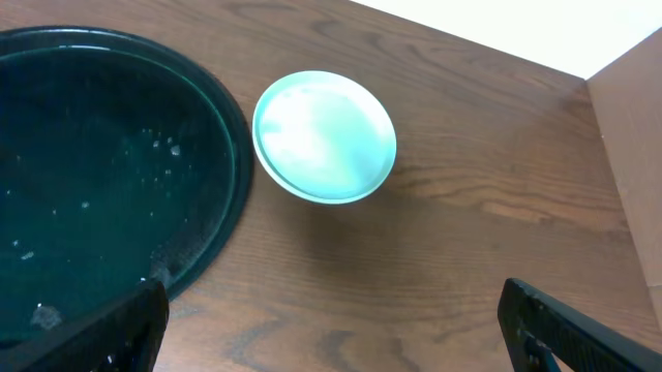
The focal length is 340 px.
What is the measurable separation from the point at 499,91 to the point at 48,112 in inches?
25.30

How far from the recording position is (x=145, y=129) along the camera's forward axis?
38.3 centimetres

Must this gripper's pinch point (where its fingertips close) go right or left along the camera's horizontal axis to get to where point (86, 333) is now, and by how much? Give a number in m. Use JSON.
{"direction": "left", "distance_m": 0.048}

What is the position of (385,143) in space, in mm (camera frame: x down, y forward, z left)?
(-55, 443, -76)

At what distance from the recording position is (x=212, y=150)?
0.394m

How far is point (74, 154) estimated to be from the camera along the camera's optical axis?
35.3 cm

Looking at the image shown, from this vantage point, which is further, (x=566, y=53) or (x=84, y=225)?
(x=566, y=53)

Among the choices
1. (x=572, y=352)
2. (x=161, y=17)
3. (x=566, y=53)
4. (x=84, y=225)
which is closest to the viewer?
(x=572, y=352)

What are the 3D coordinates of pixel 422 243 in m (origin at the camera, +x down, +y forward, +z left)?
(0.074, 0.422, -0.119)

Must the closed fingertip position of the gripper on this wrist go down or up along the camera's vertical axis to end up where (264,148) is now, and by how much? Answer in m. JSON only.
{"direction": "up", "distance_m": 0.078}

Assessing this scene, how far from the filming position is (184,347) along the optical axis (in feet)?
1.030

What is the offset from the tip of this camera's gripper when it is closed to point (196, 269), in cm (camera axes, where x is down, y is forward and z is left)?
(5.1, 24.5, 13.4)

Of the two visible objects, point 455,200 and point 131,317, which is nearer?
point 131,317

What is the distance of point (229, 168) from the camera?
15.39 inches

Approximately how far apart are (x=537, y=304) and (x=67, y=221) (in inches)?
15.54

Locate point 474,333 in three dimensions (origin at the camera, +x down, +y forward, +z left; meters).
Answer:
(0.176, 0.394, -0.173)

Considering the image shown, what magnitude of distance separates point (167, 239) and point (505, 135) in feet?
1.668

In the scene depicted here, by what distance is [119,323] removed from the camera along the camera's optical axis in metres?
0.075

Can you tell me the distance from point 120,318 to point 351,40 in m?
0.528

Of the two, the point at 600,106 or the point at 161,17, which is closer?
the point at 161,17

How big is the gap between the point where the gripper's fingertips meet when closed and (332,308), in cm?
28.6

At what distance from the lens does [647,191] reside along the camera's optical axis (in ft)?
1.703

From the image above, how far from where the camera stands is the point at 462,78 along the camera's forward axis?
564 millimetres

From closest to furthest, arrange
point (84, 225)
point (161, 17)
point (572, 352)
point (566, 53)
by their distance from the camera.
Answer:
point (572, 352) → point (84, 225) → point (161, 17) → point (566, 53)

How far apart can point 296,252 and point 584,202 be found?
1.547ft

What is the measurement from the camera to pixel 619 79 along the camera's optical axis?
597 millimetres

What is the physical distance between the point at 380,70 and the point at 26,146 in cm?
45.2
